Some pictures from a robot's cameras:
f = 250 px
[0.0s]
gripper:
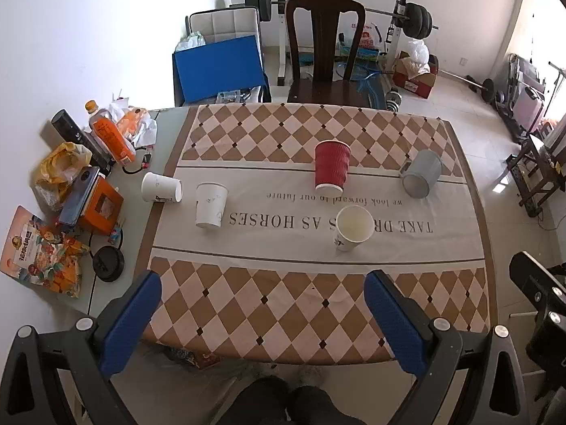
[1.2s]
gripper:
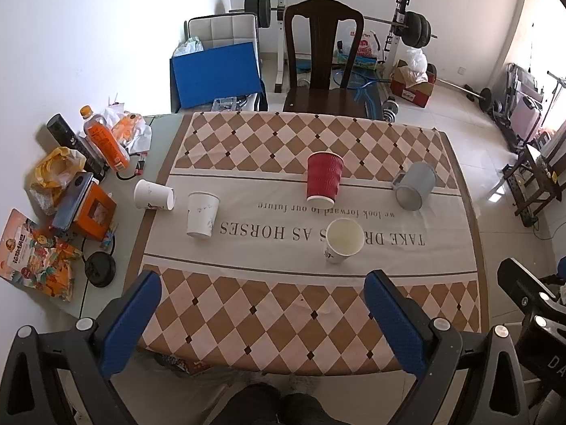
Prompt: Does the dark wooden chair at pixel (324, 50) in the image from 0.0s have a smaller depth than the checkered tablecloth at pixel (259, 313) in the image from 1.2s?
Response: Nope

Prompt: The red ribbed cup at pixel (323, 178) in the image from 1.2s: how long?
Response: 12.9cm

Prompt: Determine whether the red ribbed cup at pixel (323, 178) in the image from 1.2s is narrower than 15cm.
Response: Yep

